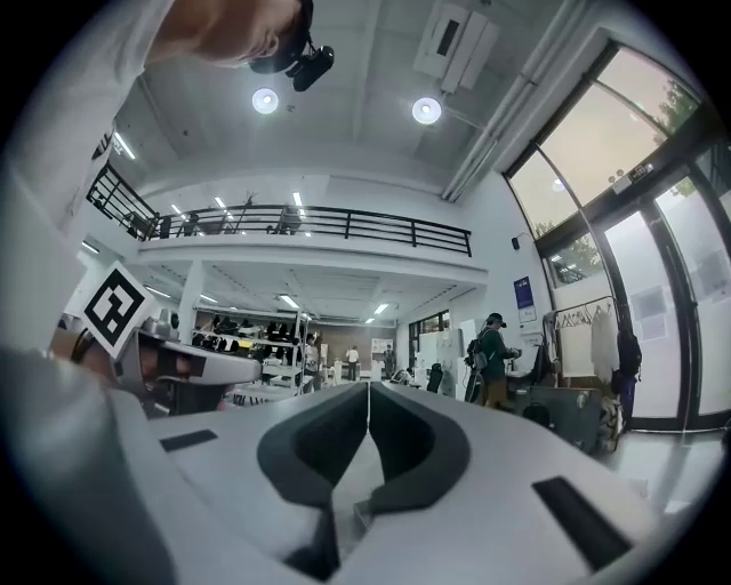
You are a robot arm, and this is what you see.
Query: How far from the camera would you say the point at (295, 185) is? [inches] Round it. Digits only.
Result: 152
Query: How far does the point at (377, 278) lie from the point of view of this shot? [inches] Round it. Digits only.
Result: 140
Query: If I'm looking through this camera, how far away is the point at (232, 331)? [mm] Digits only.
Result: 2463
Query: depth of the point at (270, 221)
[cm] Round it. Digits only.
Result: 309
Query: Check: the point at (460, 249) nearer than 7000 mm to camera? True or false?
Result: true
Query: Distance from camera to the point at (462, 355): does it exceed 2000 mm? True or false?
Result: true
